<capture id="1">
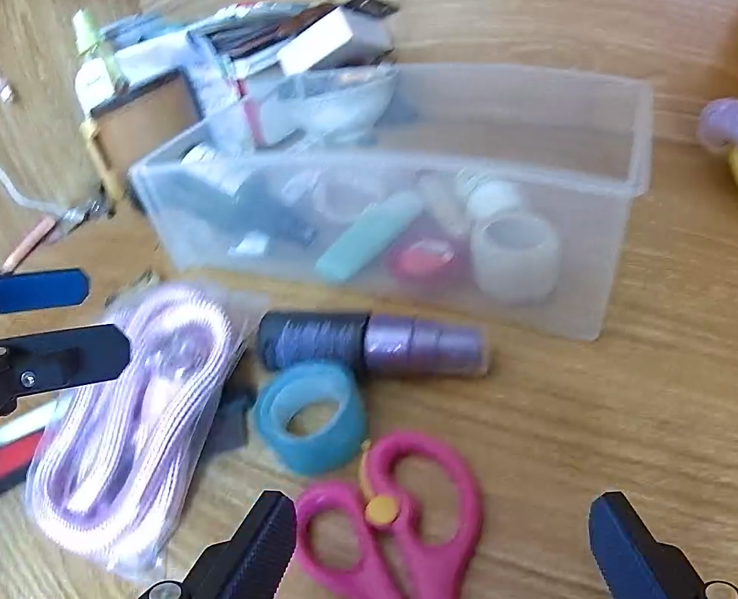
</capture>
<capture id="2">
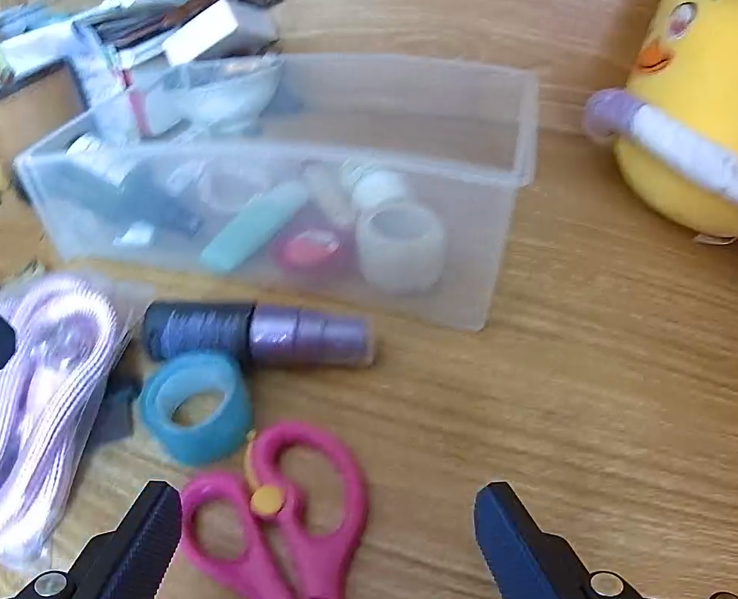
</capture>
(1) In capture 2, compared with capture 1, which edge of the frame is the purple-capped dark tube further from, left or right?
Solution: right
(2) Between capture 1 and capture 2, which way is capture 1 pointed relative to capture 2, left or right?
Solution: left
